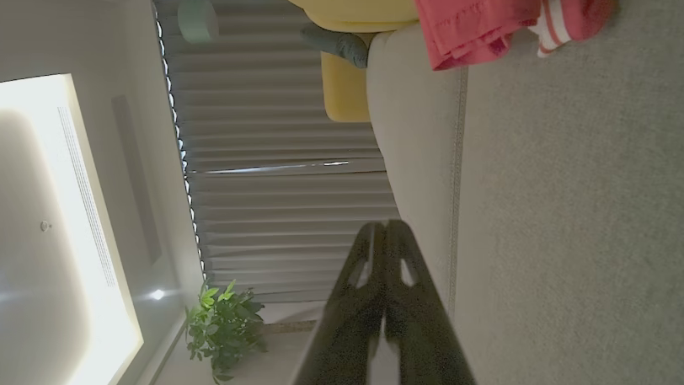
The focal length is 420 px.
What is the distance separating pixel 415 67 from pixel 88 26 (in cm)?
328.6

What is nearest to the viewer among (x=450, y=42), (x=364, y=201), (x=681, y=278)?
(x=681, y=278)

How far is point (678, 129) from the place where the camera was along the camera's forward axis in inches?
5.11

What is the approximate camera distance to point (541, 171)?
0.221 m

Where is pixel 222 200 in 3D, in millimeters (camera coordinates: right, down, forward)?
(-1157, 85, 4195)

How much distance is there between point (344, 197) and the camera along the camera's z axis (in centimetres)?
419.6

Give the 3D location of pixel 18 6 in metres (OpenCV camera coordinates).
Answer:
(-1.913, -1.106, 2.599)

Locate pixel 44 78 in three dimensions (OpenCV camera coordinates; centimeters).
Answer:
(-181.7, -69.6, 268.9)

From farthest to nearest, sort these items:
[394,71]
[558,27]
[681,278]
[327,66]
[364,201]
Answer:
1. [364,201]
2. [327,66]
3. [394,71]
4. [558,27]
5. [681,278]

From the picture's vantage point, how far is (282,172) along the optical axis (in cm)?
411.7

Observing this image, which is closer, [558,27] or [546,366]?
[558,27]

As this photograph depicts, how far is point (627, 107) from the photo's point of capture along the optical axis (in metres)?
0.153

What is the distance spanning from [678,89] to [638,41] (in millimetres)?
28

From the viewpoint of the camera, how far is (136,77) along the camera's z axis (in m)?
3.772

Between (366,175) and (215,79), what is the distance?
1629 millimetres

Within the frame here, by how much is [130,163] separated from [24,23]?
134.1cm

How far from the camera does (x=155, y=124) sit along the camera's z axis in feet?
12.794

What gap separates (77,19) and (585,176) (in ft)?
12.195

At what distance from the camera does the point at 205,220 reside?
4.252 m

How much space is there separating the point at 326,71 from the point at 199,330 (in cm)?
252.5

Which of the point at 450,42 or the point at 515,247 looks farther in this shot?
the point at 515,247

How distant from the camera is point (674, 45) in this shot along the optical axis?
5.13 inches

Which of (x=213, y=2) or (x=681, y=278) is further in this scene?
(x=213, y=2)
